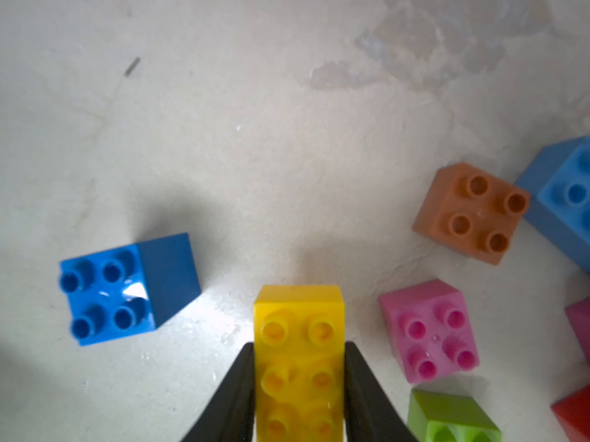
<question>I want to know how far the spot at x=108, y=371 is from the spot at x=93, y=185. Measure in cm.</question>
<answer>9.5 centimeters</answer>
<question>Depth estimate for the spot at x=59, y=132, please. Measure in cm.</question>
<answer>13.5 centimeters</answer>
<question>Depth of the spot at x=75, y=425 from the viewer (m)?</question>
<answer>0.141 meters</answer>
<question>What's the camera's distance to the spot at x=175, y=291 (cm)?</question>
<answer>11.3 centimeters</answer>
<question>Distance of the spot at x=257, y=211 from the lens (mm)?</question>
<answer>130 millimeters</answer>
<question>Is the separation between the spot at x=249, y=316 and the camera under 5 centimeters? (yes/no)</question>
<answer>no</answer>
